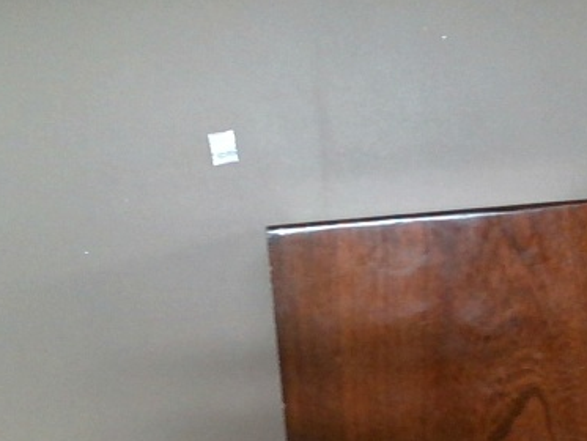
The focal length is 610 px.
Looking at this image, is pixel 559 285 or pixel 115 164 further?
pixel 115 164

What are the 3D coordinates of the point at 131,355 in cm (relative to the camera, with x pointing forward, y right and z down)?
(59.2, -15.7, 13.2)

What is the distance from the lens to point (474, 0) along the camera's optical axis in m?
0.57

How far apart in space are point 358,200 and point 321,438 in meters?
0.26

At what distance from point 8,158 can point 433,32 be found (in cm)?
41.6

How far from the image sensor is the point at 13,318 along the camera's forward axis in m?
0.60

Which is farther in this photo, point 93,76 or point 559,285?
point 93,76

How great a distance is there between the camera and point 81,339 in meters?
0.59

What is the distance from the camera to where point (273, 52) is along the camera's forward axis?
1.907 feet

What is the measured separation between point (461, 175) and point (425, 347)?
249mm

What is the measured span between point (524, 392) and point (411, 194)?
25.0 centimetres

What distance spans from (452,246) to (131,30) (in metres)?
0.38

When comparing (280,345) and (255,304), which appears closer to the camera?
(280,345)

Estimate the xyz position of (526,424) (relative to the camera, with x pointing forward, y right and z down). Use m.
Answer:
(0.363, 0.146, 0.127)

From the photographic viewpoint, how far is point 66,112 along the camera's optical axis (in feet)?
1.95

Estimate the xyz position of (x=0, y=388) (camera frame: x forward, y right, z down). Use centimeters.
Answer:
(60.1, -28.9, 16.6)

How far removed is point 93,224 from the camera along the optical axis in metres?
0.59

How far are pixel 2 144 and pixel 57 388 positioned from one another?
240mm

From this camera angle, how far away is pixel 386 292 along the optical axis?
36.7 centimetres

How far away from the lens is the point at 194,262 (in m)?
0.59

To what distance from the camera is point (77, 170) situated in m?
0.59
